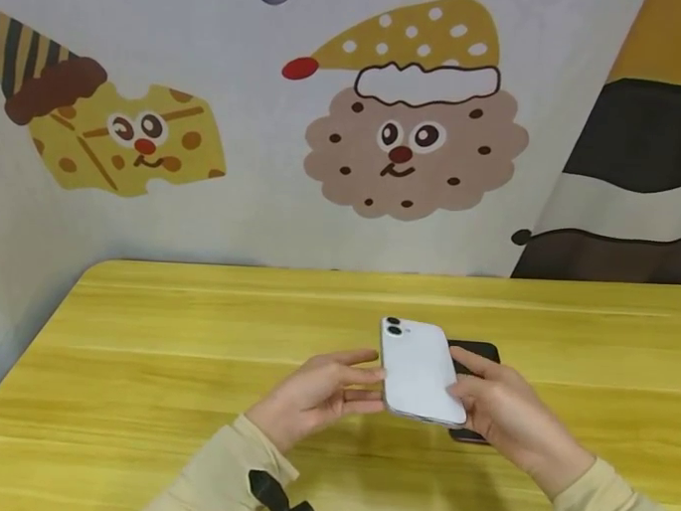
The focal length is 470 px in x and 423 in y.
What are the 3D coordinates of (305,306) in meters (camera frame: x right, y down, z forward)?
(-0.052, 0.082, 0.671)

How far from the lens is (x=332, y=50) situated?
1.650 feet

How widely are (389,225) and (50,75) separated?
50.2 centimetres

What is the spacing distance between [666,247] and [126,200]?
0.819 metres

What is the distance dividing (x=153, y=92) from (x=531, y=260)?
1.983 feet

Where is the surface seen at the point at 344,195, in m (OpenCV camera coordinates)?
(0.005, -0.092, 0.648)

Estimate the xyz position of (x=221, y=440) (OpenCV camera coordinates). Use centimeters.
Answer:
(-9.7, 16.5, 37.1)

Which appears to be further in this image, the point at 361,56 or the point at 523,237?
the point at 523,237

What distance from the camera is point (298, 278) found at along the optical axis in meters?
0.731

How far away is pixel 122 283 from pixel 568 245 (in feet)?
2.250

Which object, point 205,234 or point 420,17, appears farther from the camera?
point 205,234

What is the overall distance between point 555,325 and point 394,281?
22.5 centimetres

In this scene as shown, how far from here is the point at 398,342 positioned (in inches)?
19.27

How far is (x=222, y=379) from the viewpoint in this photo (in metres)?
0.573

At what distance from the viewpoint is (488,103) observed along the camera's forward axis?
55.7 cm

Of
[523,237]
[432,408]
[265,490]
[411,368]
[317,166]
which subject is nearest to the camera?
[265,490]

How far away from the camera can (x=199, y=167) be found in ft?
2.091

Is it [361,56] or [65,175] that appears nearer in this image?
[361,56]

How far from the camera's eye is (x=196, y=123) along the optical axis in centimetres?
58.6

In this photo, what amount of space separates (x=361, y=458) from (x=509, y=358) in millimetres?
242

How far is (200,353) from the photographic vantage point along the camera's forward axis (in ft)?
1.963

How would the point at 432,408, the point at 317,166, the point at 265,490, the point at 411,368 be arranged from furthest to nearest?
1. the point at 317,166
2. the point at 411,368
3. the point at 432,408
4. the point at 265,490

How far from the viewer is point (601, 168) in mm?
649
